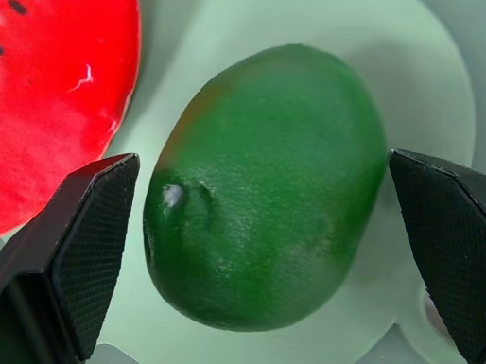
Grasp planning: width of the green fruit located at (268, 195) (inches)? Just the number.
2.0
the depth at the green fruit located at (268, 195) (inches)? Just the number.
3.1
